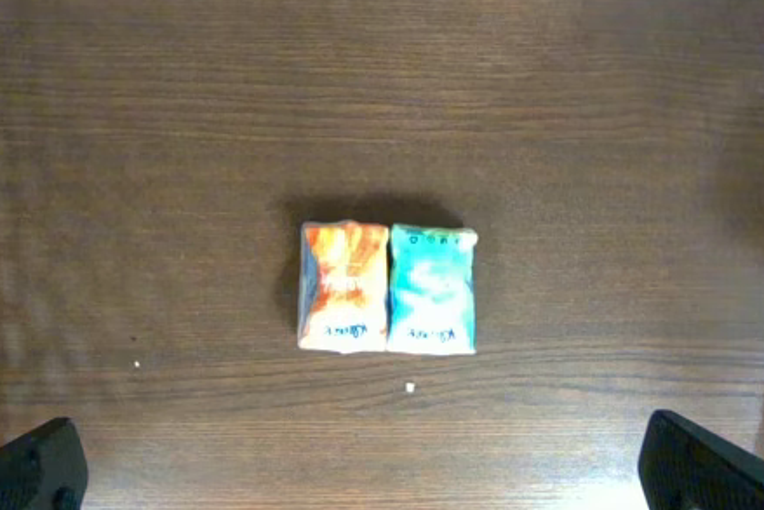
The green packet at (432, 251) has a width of 47 millimeters.
